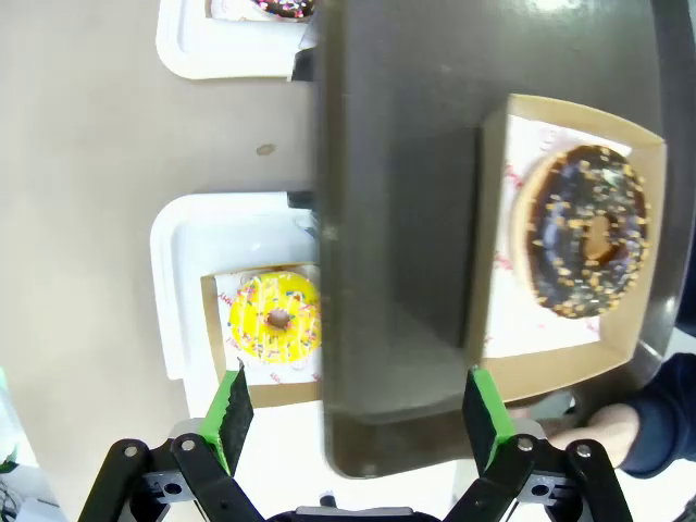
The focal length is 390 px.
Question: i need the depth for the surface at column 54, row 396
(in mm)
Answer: 365

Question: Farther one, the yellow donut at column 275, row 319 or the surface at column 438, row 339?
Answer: yellow donut at column 275, row 319

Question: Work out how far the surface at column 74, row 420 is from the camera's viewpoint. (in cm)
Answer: 37.7

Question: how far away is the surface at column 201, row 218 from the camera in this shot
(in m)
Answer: 0.334

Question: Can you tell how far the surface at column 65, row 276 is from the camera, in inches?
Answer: 13.4

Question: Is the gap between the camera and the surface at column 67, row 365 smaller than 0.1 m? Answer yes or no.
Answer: no

